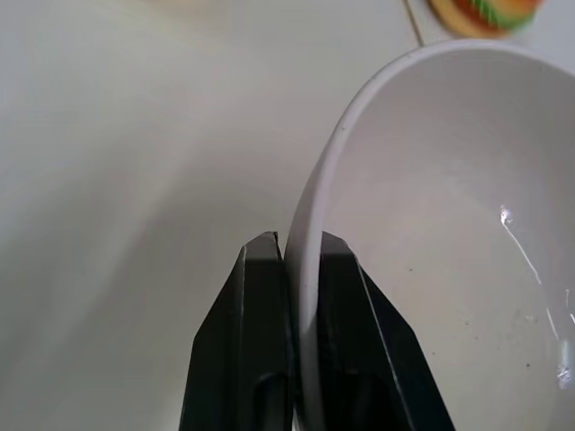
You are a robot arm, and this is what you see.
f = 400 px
Determine whether the spot at (571, 274) or the spot at (317, 314) is closer to the camera.
A. the spot at (571, 274) B. the spot at (317, 314)
B.
Find the depth of the spot at (469, 179).
A. 27 centimetres B. 8 centimetres C. 15 centimetres
C.
Camera-to-spot at (153, 237) range?
A. 38 centimetres B. 140 centimetres C. 20 centimetres D. 73 centimetres
C.
From the spot at (317, 314), how far is the spot at (44, 372)?
A. 31 centimetres B. 15 centimetres
B.
